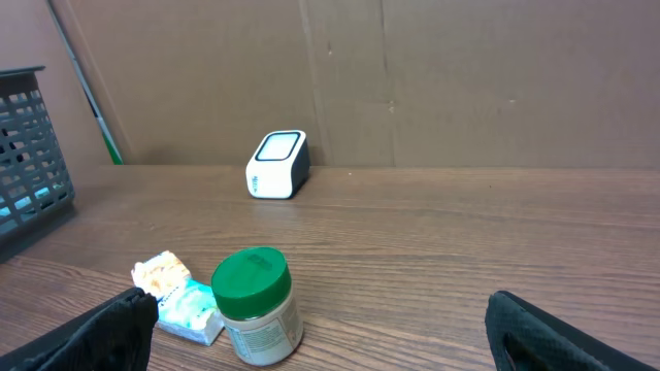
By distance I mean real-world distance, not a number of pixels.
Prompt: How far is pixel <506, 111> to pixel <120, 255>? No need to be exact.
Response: Around 64 cm

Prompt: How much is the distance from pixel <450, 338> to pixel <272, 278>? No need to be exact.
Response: Around 16 cm

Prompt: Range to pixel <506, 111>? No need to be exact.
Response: Around 53 cm

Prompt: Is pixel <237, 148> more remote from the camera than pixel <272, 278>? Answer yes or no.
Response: Yes

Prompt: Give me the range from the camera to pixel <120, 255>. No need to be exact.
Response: Around 50 cm

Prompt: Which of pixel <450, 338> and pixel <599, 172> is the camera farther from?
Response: Pixel <599, 172>

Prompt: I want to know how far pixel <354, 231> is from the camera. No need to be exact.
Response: Around 46 cm

